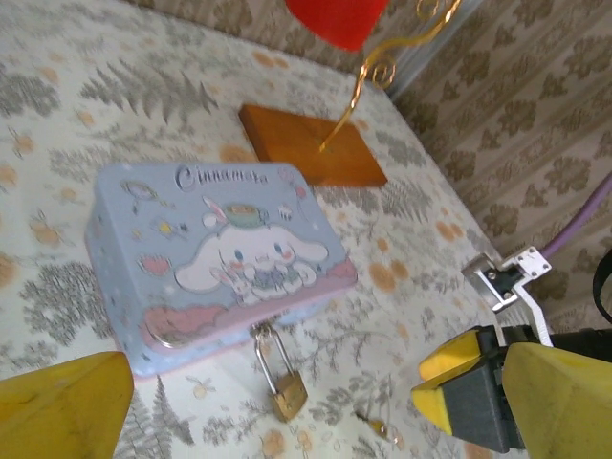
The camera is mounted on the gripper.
Once the photo is flipped top to bottom, which side of the frame holds the tin at <210, 258>, left or right?
Answer: Left
If I add a logo on one half, which half makes it overlap the part of the tin at <210, 258>, left or right?
Answer: Left
